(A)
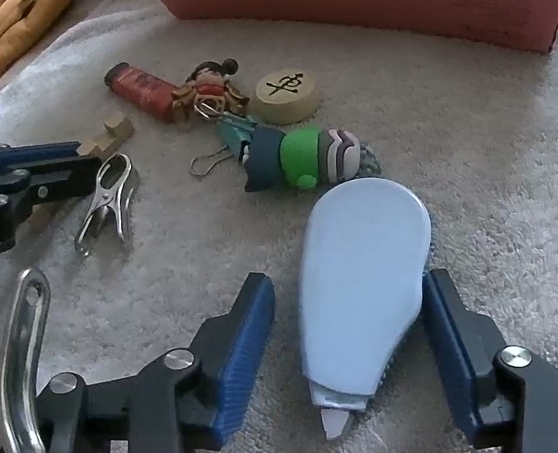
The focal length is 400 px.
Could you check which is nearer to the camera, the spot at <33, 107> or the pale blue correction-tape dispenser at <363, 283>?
the pale blue correction-tape dispenser at <363, 283>
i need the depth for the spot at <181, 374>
about 7.9 cm
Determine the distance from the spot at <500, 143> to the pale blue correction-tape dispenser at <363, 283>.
about 9.2 cm
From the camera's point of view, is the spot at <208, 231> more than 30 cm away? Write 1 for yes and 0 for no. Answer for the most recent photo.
0
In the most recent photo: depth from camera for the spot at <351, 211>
about 12.8 cm
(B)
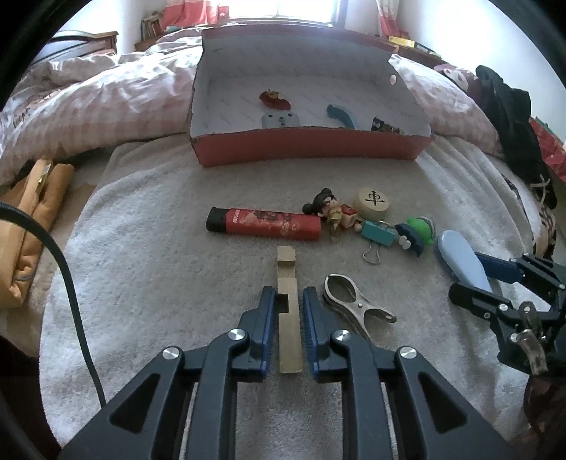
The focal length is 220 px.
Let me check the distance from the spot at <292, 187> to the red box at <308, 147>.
about 4.9 cm
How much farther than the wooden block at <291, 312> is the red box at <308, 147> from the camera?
about 8.9 cm
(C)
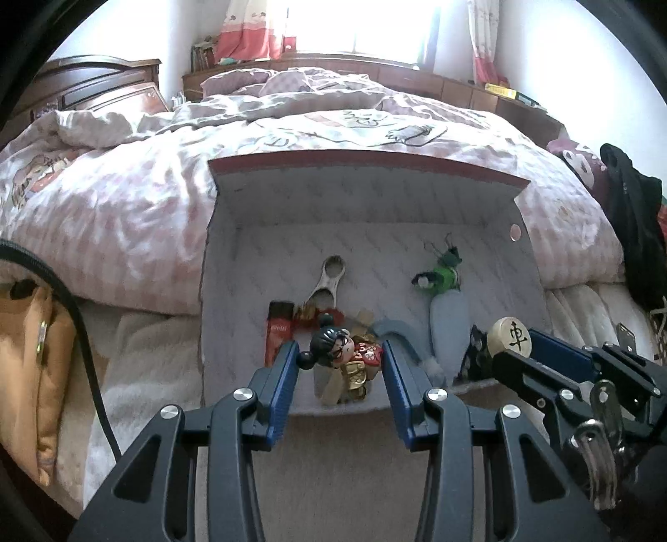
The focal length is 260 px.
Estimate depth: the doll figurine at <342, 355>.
about 11.2 cm
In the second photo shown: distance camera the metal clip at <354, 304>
about 11.8 cm
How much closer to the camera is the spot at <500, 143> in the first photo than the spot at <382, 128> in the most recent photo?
18.2 cm
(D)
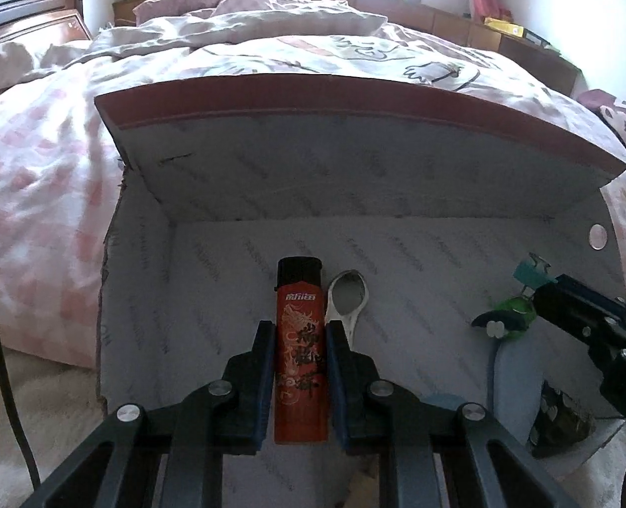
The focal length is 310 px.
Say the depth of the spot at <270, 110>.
about 8.8 cm
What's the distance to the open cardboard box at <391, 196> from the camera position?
about 15.0 cm
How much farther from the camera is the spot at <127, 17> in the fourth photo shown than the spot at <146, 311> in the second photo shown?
114.9 cm
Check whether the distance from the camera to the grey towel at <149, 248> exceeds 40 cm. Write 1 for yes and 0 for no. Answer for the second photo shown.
0
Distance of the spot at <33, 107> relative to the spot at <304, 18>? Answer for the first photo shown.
about 21.8 cm
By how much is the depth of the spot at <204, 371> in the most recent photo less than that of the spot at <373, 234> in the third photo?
11.3 cm
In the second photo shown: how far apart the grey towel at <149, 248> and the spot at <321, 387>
about 15.3 cm
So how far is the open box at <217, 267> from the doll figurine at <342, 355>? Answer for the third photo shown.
about 12.4 cm
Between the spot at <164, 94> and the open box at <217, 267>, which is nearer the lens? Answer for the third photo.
the open box at <217, 267>
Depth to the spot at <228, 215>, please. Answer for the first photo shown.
about 15.9 cm
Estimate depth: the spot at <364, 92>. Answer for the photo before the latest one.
about 40.6 cm
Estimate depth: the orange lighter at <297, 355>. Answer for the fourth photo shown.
about 11.2 cm
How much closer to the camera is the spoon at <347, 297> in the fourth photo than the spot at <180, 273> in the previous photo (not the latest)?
6.0 cm
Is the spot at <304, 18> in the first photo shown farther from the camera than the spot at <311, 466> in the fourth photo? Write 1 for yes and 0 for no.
1
